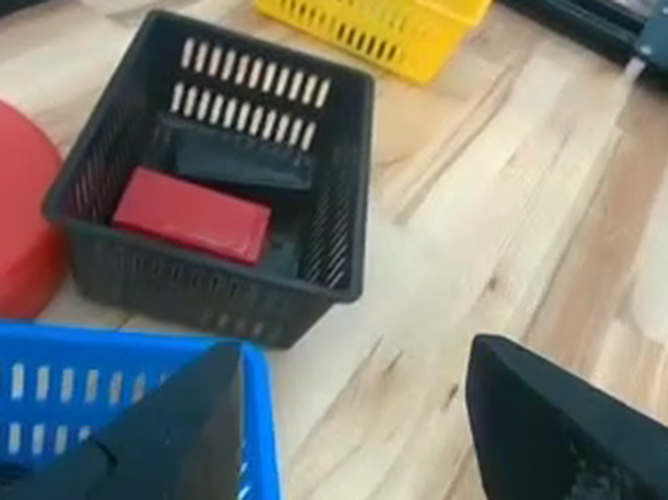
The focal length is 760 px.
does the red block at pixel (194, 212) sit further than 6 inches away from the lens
Yes
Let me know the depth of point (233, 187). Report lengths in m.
Depth: 0.344 meters.
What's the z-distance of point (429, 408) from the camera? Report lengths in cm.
Looks like 30.6 centimeters.
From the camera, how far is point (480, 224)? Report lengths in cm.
Depth: 40.4 centimeters.
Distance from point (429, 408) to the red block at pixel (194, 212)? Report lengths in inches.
Estimated: 5.0 inches.
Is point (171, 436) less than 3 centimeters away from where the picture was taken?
No
